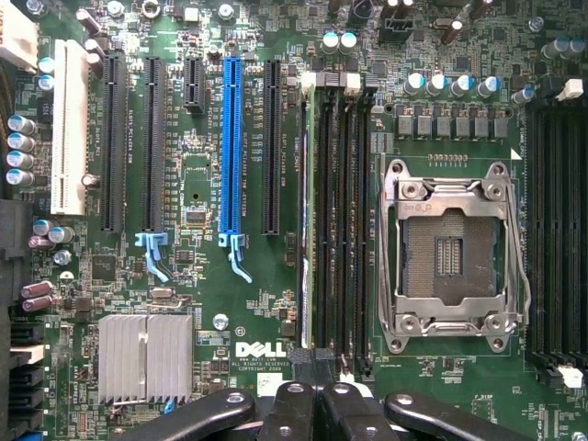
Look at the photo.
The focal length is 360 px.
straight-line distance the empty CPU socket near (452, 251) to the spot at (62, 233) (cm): 20.3
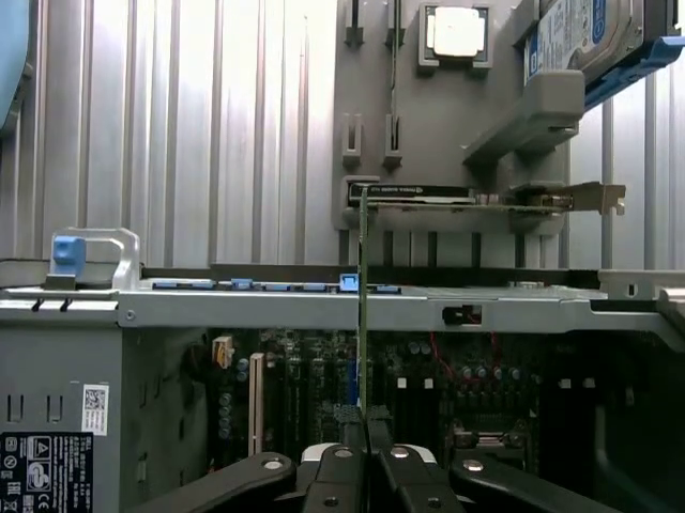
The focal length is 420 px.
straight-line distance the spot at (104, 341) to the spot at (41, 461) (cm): 6.9
